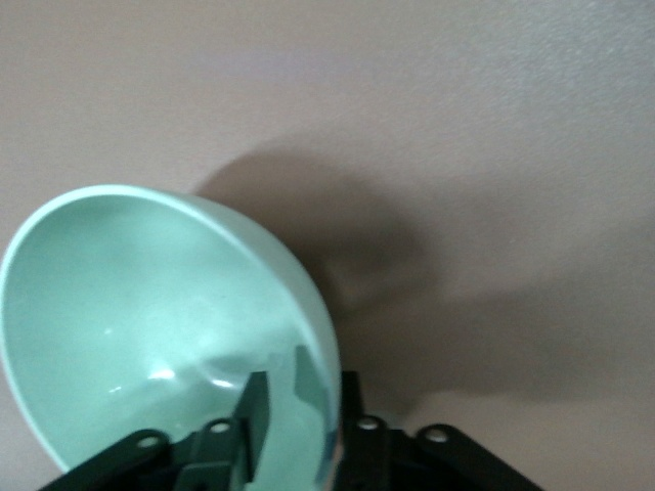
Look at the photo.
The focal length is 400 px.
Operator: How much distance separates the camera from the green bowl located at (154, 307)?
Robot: 18.0 cm
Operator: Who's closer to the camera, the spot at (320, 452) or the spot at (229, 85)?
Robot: the spot at (320, 452)
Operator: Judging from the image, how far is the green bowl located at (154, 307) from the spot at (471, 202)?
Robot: 14.3 cm
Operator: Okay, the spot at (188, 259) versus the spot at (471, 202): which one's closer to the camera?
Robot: the spot at (471, 202)
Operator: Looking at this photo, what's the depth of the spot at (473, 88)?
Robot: 13.0 cm
